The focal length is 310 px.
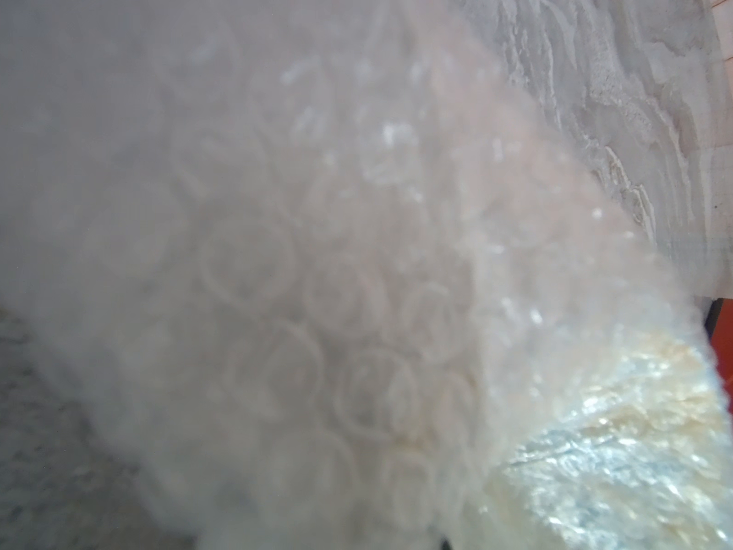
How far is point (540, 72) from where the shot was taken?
13.6 cm

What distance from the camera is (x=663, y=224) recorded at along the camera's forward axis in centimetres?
22.4

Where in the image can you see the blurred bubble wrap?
[329, 284]

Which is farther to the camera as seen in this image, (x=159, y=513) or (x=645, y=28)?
(x=645, y=28)

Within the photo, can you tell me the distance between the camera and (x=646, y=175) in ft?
0.661

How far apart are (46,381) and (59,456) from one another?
15 mm

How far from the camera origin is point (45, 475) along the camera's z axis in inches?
2.56

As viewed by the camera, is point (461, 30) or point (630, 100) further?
point (630, 100)

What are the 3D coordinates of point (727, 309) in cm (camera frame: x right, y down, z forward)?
(37.0, 3.3, 29.5)

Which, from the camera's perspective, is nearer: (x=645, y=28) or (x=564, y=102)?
(x=564, y=102)

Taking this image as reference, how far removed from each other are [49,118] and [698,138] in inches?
15.84

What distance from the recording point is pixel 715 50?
25.5 cm

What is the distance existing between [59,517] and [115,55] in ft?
0.300

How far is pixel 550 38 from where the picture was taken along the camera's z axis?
0.452ft

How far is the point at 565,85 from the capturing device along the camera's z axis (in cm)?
14.6

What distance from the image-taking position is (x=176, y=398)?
0.265 ft

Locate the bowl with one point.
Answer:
[615, 452]

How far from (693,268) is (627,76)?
0.204 meters

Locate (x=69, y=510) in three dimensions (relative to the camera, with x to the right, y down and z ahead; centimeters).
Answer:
(-6.2, 4.7, 6.7)
